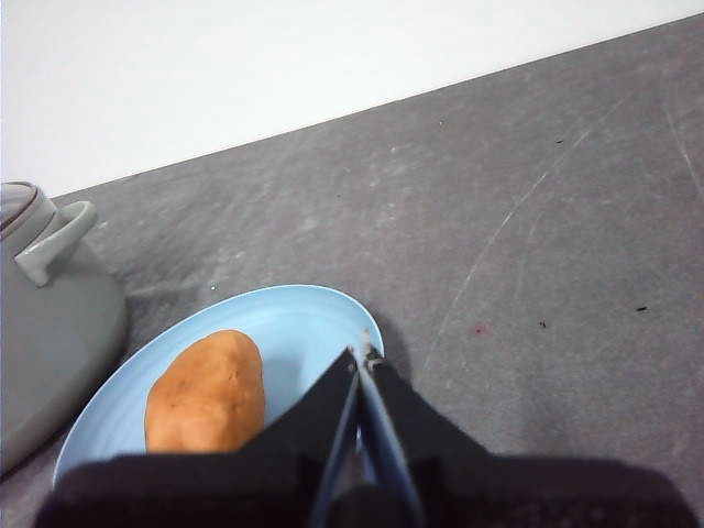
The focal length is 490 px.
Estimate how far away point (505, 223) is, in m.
0.387
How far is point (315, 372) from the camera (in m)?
0.314
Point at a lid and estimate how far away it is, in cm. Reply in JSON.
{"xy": [18, 195], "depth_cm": 37.8}
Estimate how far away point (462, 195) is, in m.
0.445
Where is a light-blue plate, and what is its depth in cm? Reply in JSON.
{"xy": [301, 325], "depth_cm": 35.1}
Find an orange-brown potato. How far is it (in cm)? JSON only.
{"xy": [206, 402], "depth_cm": 24.5}
